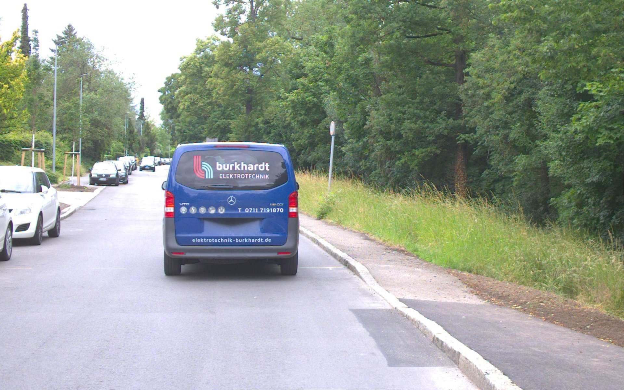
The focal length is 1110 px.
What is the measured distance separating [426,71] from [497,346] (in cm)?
4053

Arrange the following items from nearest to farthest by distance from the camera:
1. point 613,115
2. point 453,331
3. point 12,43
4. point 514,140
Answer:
point 453,331
point 613,115
point 514,140
point 12,43

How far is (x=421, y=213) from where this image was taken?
24.4m

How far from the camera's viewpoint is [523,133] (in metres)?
36.9

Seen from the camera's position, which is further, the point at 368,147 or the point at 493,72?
the point at 368,147

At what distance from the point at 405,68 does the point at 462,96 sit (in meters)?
3.69

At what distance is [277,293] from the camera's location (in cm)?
1359

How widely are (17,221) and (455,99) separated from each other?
1229 inches

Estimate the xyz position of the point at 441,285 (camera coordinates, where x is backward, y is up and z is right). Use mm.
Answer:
(-14930, -1251, 1761)

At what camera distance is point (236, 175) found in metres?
14.4

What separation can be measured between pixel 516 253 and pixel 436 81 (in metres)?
28.0

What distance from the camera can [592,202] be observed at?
3202cm

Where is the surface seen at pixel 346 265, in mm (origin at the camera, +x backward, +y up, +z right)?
(-17356, -1152, 572)

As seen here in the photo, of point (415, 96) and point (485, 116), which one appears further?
point (415, 96)

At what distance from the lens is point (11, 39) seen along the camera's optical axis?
175ft

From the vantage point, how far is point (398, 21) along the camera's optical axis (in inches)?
1753

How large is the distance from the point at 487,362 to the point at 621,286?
339 inches

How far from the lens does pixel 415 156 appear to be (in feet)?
157

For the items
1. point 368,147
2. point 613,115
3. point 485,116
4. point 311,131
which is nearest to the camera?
point 613,115

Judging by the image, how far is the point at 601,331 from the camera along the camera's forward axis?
10925 millimetres

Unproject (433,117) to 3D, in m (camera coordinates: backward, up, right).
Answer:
(-46.65, 3.06, 5.18)

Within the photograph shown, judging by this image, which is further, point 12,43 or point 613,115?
point 12,43

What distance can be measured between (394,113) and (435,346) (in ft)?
128
